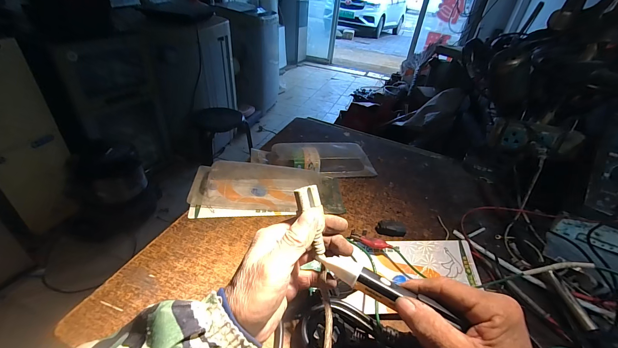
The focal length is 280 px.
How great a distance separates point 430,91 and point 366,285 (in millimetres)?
2114

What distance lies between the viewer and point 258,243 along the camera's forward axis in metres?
0.254

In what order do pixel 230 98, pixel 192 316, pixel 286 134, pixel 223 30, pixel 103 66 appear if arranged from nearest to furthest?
pixel 192 316, pixel 286 134, pixel 103 66, pixel 223 30, pixel 230 98

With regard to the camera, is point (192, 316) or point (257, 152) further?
point (257, 152)

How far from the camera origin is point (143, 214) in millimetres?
1456

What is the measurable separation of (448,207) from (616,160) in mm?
257

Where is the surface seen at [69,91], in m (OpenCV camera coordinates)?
(-1.075, -0.369, 1.235)

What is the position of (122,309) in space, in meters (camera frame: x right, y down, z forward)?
(-0.202, 0.147, 0.299)

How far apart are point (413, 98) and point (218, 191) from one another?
6.724 feet

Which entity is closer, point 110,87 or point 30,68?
point 30,68

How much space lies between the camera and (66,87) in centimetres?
122.2

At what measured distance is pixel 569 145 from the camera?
18.68 inches

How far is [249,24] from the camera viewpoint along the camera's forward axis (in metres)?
1.988

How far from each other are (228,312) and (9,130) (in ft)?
4.712

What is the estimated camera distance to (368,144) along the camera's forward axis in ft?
2.135

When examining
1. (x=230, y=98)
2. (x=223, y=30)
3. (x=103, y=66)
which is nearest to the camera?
(x=103, y=66)

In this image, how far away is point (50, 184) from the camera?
4.163ft

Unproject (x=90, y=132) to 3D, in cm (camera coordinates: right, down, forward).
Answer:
(-101.7, -19.2, 128.5)

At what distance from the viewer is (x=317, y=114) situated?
9.080ft

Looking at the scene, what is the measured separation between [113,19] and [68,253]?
114.9 centimetres

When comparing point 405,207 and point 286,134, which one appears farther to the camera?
point 286,134

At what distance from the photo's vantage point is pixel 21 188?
1164 millimetres

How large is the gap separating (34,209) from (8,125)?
38.4cm
